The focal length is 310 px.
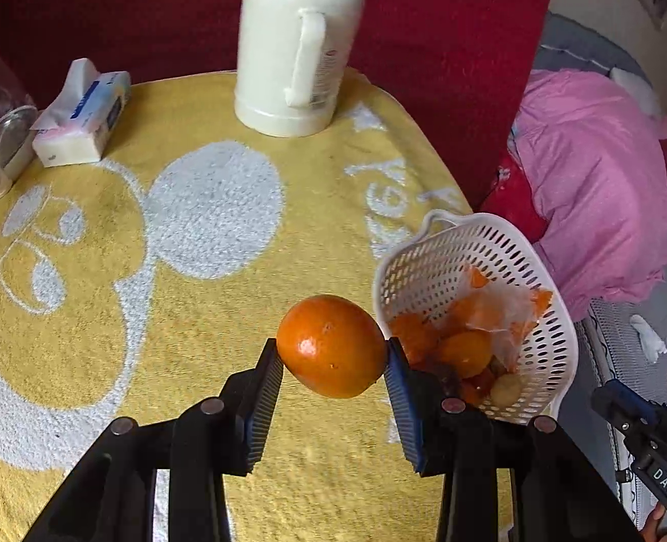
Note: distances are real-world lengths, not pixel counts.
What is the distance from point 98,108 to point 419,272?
37.6 cm

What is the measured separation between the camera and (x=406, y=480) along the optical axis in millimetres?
199

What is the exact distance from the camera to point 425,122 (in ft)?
2.859

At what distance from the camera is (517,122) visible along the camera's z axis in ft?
3.296

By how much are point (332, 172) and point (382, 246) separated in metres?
0.097

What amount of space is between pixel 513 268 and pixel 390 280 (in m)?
0.122

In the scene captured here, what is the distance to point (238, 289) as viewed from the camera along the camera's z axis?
0.242 metres

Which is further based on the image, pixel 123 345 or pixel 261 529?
pixel 123 345

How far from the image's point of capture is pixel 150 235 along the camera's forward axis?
241 mm

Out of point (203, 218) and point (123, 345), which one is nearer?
point (123, 345)

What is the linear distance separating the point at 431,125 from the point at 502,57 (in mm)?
359

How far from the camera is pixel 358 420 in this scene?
21.6 centimetres

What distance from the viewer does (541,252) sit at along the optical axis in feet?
2.934

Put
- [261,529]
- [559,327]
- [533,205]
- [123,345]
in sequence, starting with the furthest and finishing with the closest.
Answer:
1. [533,205]
2. [559,327]
3. [123,345]
4. [261,529]

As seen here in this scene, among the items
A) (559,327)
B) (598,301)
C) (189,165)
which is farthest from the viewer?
(598,301)

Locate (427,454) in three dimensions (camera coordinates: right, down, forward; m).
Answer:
(0.024, 0.046, 0.067)

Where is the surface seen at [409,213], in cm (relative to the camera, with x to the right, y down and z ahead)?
(7.8, -5.9, 31.4)

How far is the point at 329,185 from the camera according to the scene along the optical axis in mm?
307

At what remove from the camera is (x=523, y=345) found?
0.821 ft

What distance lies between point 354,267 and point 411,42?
2.509 ft

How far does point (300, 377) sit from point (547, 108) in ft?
4.523

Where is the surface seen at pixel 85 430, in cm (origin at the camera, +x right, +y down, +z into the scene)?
(-18.9, 12.3, 16.0)
